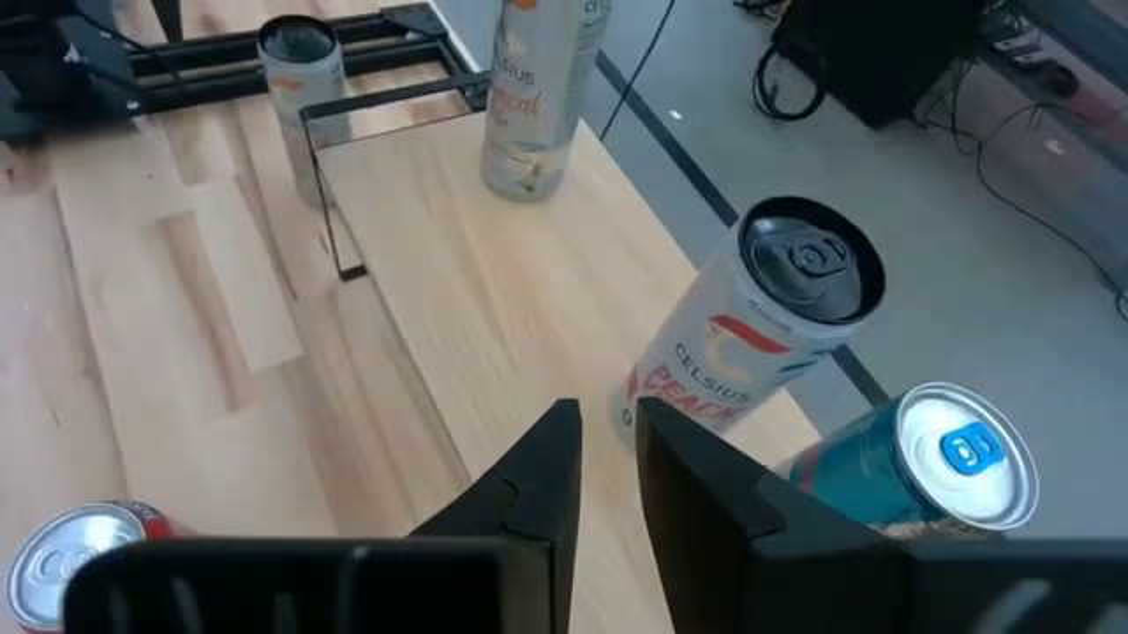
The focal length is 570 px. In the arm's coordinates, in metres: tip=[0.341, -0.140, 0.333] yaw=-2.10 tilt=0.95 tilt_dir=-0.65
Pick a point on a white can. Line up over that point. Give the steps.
White can: pixel (785, 293)
Where the gripper would land: (488, 617)
Gap right in the picture ≈ 0.074 m
Gap up in the picture ≈ 0.070 m
Picture right, in the arm's axes = (cos(yaw), sin(yaw)) = (cos(-2.10), sin(-2.10)) = (-0.505, -0.863)
Picture up, in the arm's axes = (-sin(yaw), cos(yaw)) = (0.863, -0.505)
Move = gap right * picture right + gap up * picture up = 0.074 * (-0.505, -0.863) + 0.070 * (0.863, -0.505) = (0.023, -0.099) m
Target = tip + move = (0.341, -0.140) + (0.023, -0.099) = (0.364, -0.239) m
Length of the move = sqrt(0.023^2 + (-0.099)^2) = 0.102 m
Lined up before moving (within 0.02 m)? 0.102 >= 0.02, so no
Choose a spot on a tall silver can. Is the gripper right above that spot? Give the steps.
Tall silver can: pixel (550, 29)
Where the gripper would land: (488, 617)
Gap right in the picture ≈ -0.007 m, ignoring height (the point only appears right of the landing spot because of the viewpoint)
Gap up in the picture ≈ 0.229 m
Picture right, in the arm's axes = (cos(yaw), sin(yaw)) = (cos(-2.10), sin(-2.10)) = (-0.505, -0.863)
Picture up, in the arm's axes = (-sin(yaw), cos(yaw)) = (0.863, -0.505)
Move = gap right * picture right + gap up * picture up = -0.007 * (-0.505, -0.863) + 0.229 * (0.863, -0.505) = (0.201, -0.110) m
Target = tip + move = (0.341, -0.140) + (0.201, -0.110) = (0.542, -0.250) m
Length of the move = sqrt(0.201^2 + (-0.110)^2) = 0.229 m
Lined up (within 0.02 m)? 0.229 >= 0.02, so no
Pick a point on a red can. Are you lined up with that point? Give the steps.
Red can: pixel (96, 527)
Where the gripper would land: (488, 617)
Gap right in the picture ≈ -0.200 m
Gap up in the picture ≈ 0.021 m
Picture right, in the arm's axes = (cos(yaw), sin(yaw)) = (cos(-2.10), sin(-2.10)) = (-0.505, -0.863)
Picture up, in the arm's axes = (-sin(yaw), cos(yaw)) = (0.863, -0.505)
Move = gap right * picture right + gap up * picture up = -0.200 * (-0.505, -0.863) + 0.021 * (0.863, -0.505) = (0.119, 0.162) m
Target = tip + move = (0.341, -0.140) + (0.119, 0.162) = (0.460, 0.022) m
Length of the move = sqrt(0.119^2 + 0.162^2) = 0.201 m
Lined up (within 0.02 m)? 0.201 >= 0.02, so no
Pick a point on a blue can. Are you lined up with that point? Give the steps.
Blue can: pixel (922, 469)
Where the gripper would land: (488, 617)
Gap right in the picture ≈ 0.126 m
Gap up in the picture ≈ 0.020 m
Picture right, in the arm's axes = (cos(yaw), sin(yaw)) = (cos(-2.10), sin(-2.10)) = (-0.505, -0.863)
Picture up, in the arm's axes = (-sin(yaw), cos(yaw)) = (0.863, -0.505)
Move = gap right * picture right + gap up * picture up = 0.126 * (-0.505, -0.863) + 0.020 * (0.863, -0.505) = (-0.046, -0.119) m
Target = tip + move = (0.341, -0.140) + (-0.046, -0.119) = (0.295, -0.259) m
Length of the move = sqrt((-0.046)^2 + (-0.119)^2) = 0.128 m
Lined up (within 0.02 m)? 0.128 >= 0.02, so no
